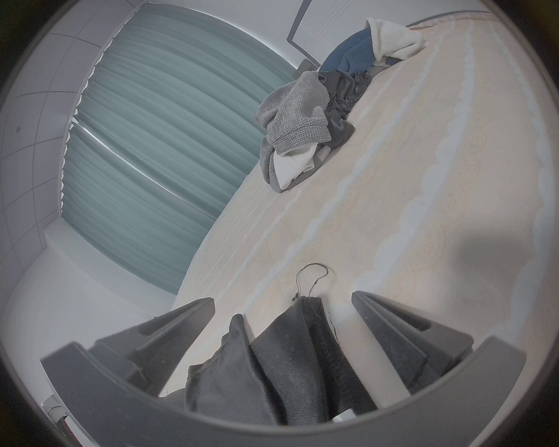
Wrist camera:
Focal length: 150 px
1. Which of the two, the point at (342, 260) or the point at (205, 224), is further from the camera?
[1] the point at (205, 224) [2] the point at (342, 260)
1
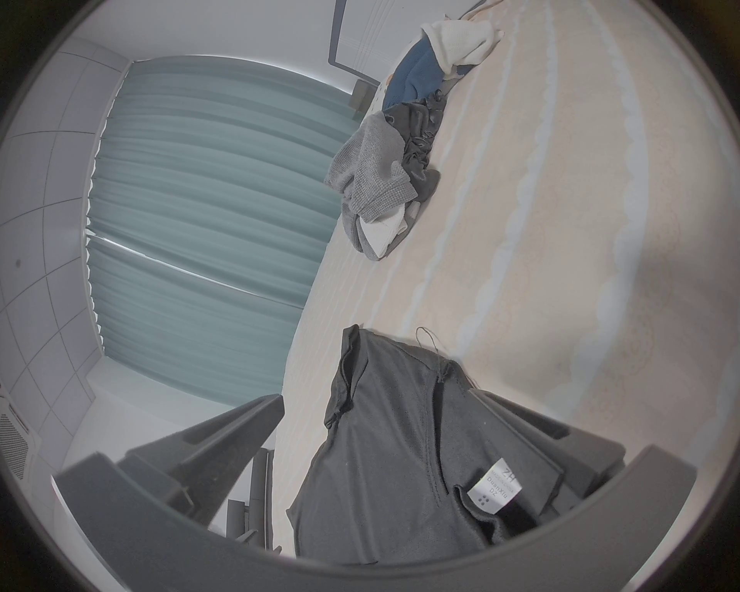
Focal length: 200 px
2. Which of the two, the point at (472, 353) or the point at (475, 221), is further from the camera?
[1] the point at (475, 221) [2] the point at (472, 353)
1
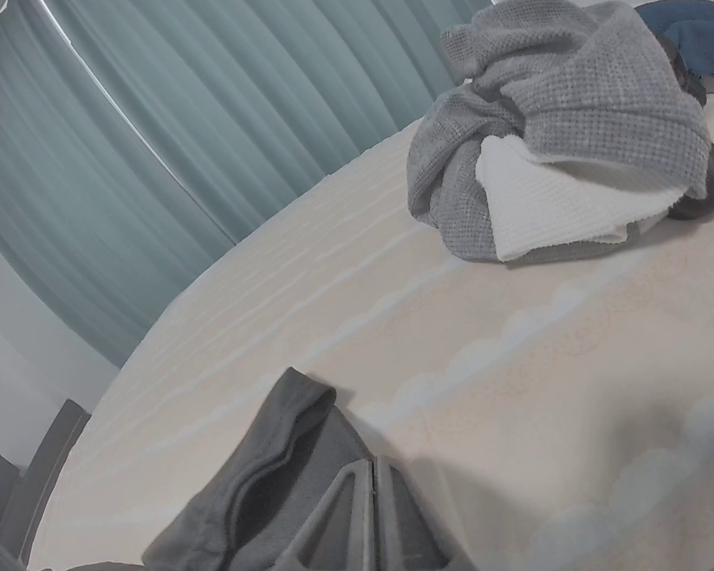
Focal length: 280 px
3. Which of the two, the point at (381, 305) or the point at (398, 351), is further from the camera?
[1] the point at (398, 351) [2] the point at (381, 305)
2
